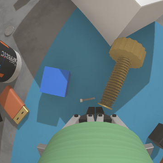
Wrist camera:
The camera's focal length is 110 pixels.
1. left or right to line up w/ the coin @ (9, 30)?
Left.
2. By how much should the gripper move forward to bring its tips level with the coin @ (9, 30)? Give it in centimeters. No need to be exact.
~1 cm.
